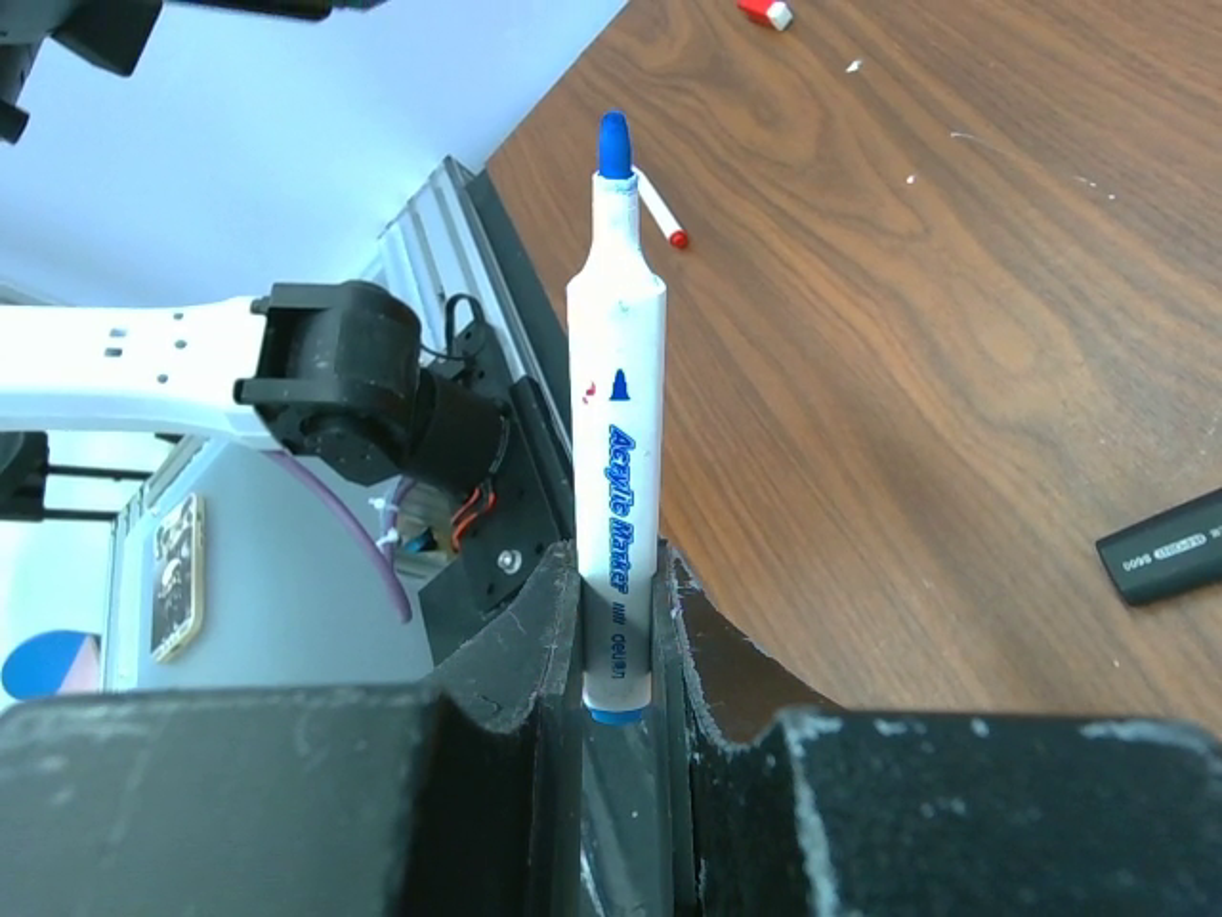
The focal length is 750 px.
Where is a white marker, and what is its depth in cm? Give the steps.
Position in the image: (617, 297)
Edge pixels: (573, 416), (661, 416)
Span in the image = 661 - 573 = 88 px
Real span: about 1.2 cm
Distance from the camera = focal length * real span / span in the image = 750 * 1.2 / 88 = 10.2 cm
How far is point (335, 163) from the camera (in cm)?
59.9
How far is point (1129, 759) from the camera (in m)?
0.03
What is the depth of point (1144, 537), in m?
0.24
